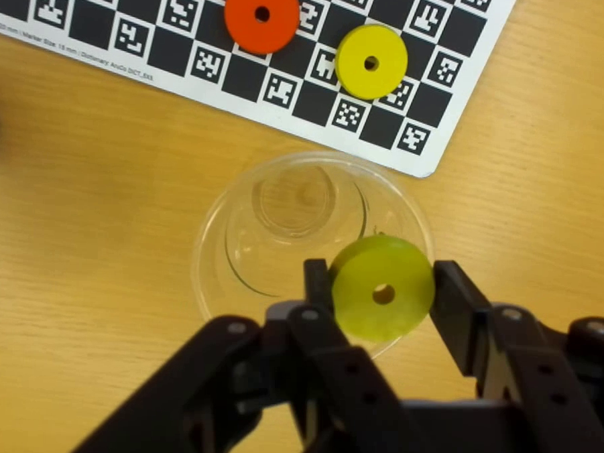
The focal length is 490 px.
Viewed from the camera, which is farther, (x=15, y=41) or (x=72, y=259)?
(x=72, y=259)

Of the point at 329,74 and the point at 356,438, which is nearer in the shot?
the point at 356,438

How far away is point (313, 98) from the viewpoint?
10.51 inches

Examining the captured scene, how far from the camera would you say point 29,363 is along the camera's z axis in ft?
1.032

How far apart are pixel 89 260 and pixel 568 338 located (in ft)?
0.851

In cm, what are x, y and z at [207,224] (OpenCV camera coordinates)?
(-5.7, -0.1, 29.3)

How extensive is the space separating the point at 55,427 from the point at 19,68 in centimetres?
23.4

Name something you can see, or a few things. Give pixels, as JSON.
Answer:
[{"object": "yellow ring", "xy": [382, 298]}]

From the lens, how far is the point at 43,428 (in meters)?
0.332

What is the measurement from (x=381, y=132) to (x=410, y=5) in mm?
66

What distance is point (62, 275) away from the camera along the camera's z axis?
0.974ft

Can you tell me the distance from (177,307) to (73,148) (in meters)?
0.113

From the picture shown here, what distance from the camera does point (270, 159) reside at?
284 millimetres

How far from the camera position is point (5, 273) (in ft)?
0.962

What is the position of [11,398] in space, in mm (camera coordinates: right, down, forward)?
(-192, 114, 322)

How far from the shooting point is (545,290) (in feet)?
1.083

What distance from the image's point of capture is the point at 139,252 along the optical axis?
11.65 inches

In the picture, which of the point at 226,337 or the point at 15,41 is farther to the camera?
the point at 15,41
